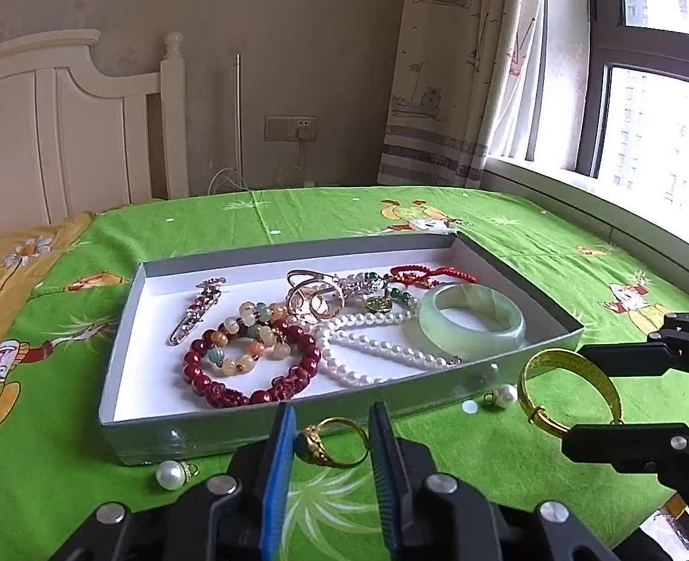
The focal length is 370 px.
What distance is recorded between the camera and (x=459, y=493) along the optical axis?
70mm

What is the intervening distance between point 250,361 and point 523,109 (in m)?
0.975

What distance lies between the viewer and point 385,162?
1.081 meters

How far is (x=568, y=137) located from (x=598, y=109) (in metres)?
0.147

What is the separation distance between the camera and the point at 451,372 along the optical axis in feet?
0.588

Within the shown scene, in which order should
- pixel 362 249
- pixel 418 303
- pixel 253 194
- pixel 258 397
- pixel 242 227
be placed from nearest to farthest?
pixel 258 397
pixel 418 303
pixel 362 249
pixel 242 227
pixel 253 194

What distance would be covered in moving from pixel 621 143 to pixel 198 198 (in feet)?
3.821

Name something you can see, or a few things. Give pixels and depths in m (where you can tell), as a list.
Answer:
- shallow grey box (237,440)
- pearl earring (504,395): 0.191 m
- pearl necklace (369,345)
- jade bangle (473,318)
- gold ring (334,441)
- gold bangle (569,384)

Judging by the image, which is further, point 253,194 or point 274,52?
point 274,52

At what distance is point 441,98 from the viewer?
0.945 meters

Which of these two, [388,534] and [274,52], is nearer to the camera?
[388,534]

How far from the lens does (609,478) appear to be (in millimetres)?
143

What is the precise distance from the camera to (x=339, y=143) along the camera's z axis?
126.3 centimetres

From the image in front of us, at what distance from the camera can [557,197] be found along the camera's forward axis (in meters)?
0.652

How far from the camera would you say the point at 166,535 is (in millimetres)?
57

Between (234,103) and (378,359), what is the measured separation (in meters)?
1.134

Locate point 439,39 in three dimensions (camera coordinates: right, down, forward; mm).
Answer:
(271, -692, 882)

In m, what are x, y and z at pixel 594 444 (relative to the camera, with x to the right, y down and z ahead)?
(0.099, 0.060, 0.111)
